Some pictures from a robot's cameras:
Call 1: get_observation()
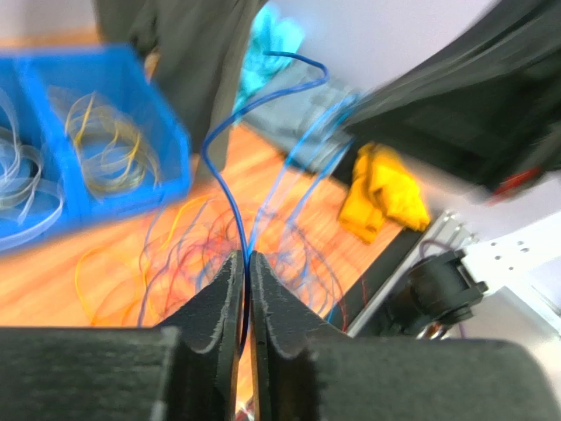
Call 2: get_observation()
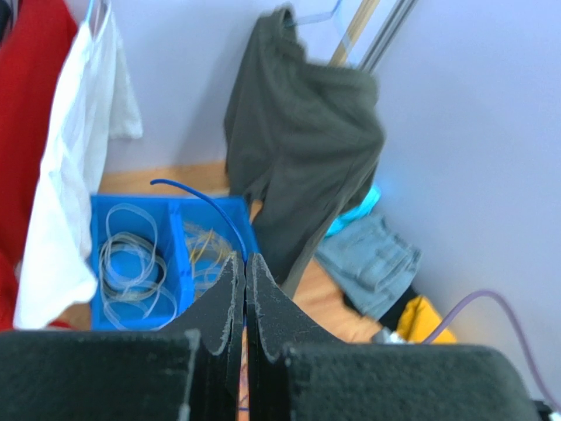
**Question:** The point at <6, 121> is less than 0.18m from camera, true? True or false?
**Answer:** False

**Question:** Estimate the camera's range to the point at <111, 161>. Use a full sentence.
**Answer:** Relative to the camera, the point at <111, 161> sits at a depth of 0.826m.

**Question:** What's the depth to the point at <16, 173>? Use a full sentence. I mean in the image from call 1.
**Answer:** Along the camera's viewing axis, the point at <16, 173> is 0.472m out.

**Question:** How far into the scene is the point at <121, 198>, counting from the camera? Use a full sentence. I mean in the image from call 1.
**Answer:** The range from the camera to the point at <121, 198> is 0.464m.

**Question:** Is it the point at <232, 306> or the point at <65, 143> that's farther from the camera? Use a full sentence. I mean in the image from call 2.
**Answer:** Between the point at <232, 306> and the point at <65, 143>, the more distant from the lens is the point at <65, 143>.

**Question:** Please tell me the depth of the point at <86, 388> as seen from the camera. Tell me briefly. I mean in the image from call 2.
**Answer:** The scene depth at the point at <86, 388> is 0.029m.

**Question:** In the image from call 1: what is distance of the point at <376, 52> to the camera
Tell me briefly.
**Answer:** The camera is separated from the point at <376, 52> by 0.768m.

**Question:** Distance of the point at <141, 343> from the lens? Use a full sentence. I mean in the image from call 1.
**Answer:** As far as I can tell, the point at <141, 343> is 0.031m from the camera.

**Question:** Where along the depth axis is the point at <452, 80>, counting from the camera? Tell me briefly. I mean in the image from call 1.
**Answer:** The point at <452, 80> appears at a camera distance of 0.177m.

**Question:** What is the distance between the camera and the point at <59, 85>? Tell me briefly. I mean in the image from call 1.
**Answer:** The point at <59, 85> appears at a camera distance of 0.522m.

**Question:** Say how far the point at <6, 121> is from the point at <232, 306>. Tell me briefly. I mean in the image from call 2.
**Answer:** The point at <6, 121> and the point at <232, 306> are 0.411m apart.

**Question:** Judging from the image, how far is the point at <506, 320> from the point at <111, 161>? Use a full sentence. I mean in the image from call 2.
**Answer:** From the point at <506, 320> to the point at <111, 161> it is 0.927m.

